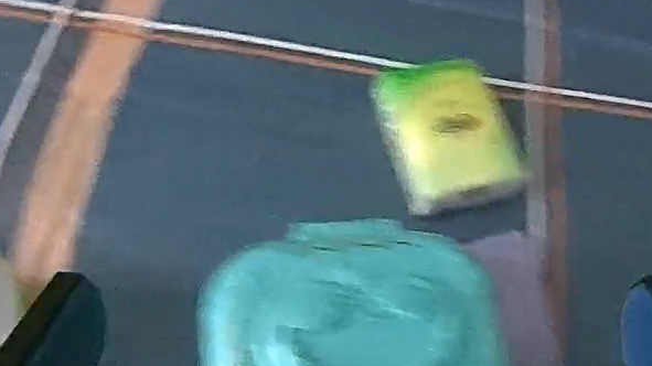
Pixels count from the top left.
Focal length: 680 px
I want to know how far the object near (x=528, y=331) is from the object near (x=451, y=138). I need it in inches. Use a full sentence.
The 3D distance between the object near (x=528, y=331) and the object near (x=451, y=138) comes to 3.4 inches.
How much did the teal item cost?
Can't tell from a photo.
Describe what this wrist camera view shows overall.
The view looks down on a dark blue-grey surface crossed by orange, white and grey stripes. A blurry teal item sits at the bottom centre, partly covering a flat purple item, and a yellow and green pack lies above them. Dark fingertips show at the left and right edges.
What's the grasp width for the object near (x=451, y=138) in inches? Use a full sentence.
The estimated width of the object near (x=451, y=138) is 2.1 inches.
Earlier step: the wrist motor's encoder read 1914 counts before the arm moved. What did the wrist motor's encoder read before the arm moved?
It read 1914 counts.
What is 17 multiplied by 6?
17 multiplied by 6 is 102.
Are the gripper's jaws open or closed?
The gripper is open, with its fingertips far apart at either side of the view.
